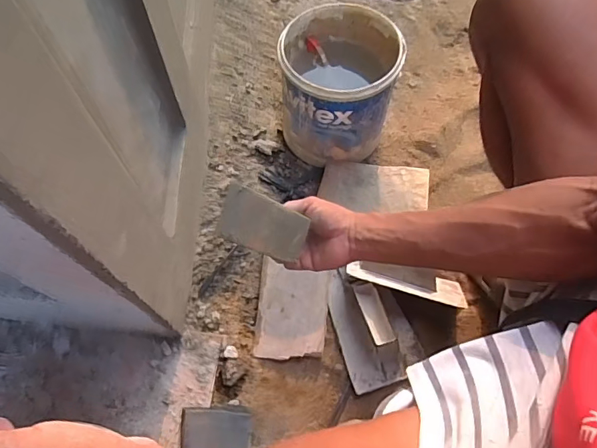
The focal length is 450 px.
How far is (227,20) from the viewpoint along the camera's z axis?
2.884ft

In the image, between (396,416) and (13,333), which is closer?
(396,416)

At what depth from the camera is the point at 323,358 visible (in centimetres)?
63.0

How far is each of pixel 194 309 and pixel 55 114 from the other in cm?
42.2

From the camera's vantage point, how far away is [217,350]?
24.18 inches

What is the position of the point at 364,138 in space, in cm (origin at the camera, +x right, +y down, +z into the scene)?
(10.3, -13.4, 72.2)

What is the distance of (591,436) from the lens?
0.271 meters

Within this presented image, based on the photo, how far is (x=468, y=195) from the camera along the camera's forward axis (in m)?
0.770

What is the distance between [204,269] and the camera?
67.4 cm

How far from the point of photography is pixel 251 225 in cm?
54.1

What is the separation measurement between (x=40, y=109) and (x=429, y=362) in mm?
387

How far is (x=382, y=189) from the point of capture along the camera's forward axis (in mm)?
712

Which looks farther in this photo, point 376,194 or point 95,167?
point 376,194

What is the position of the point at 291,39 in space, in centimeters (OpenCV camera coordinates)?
(-1.1, -28.8, 70.5)

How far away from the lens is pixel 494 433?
364 mm

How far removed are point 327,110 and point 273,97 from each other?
0.722 ft

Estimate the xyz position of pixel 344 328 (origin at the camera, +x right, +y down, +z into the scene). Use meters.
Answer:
(0.063, 0.146, 0.638)

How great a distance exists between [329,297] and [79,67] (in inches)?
17.54

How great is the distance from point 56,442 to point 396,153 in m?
0.696

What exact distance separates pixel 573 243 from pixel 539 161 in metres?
0.115

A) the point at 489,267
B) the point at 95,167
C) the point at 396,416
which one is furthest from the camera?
the point at 489,267

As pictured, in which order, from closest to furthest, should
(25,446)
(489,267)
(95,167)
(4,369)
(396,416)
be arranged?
(25,446), (95,167), (396,416), (489,267), (4,369)
